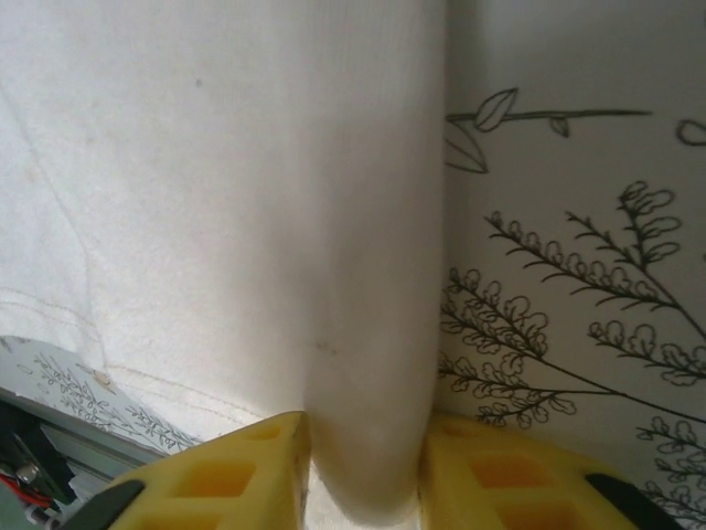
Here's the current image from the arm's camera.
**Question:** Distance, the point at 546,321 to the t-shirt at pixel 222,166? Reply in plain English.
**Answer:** Around 5.8cm, point to point.

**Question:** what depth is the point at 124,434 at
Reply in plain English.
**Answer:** The depth is 17.5cm.

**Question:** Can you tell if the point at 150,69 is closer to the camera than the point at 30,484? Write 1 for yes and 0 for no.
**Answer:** 1

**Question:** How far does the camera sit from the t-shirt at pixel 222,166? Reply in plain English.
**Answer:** Somewhere near 7.3cm.

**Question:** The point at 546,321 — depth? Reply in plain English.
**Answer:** Roughly 6.5cm from the viewpoint.

